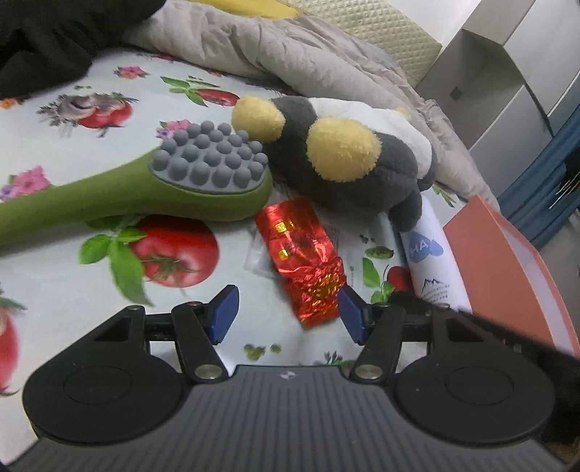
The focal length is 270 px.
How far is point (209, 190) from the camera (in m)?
0.189
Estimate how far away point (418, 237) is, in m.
0.303
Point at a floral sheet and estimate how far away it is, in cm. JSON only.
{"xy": [61, 282], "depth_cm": 12.5}
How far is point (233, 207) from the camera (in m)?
0.203
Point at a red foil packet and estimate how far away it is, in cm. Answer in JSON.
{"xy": [303, 253], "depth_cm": 21.5}
